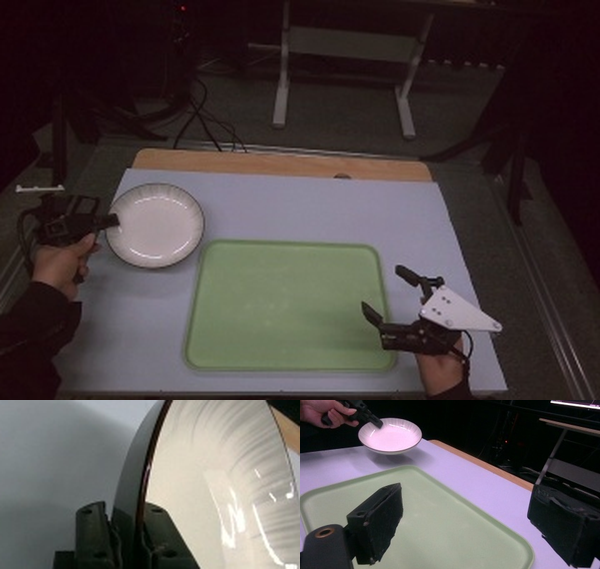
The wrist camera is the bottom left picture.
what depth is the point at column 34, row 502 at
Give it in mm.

183 mm

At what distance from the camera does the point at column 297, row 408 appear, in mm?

1482 mm

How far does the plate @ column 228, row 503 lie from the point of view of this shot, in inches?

8.6 in

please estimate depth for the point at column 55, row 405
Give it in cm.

22.2 cm

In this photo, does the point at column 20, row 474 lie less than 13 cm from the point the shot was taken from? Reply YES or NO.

NO

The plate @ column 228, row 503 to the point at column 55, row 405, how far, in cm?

12.3 cm

